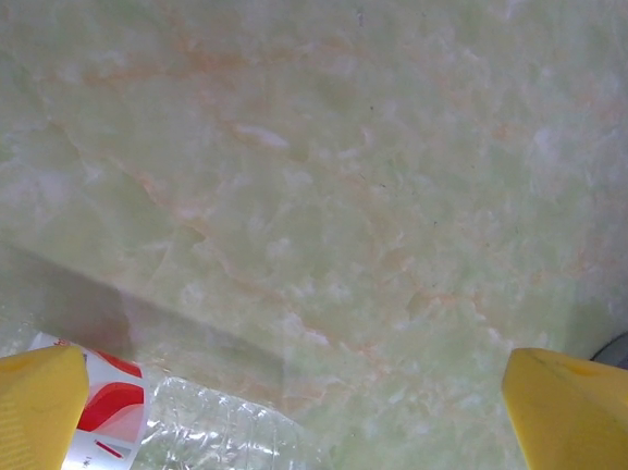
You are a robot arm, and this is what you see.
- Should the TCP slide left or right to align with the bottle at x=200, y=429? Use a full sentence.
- To reach the bottle at x=200, y=429, the hand has to go left.
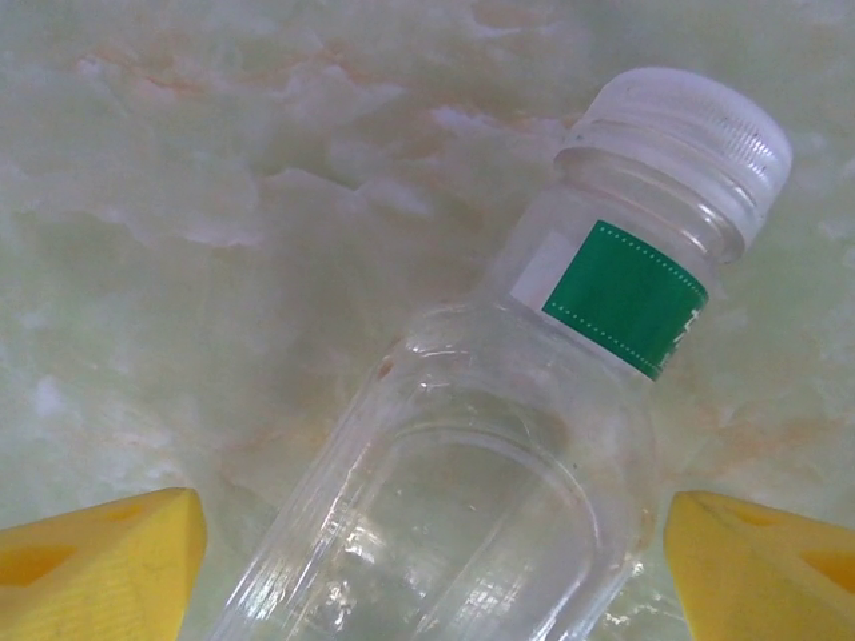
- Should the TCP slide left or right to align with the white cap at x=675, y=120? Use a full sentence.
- To reach the white cap at x=675, y=120, the hand has to go right.
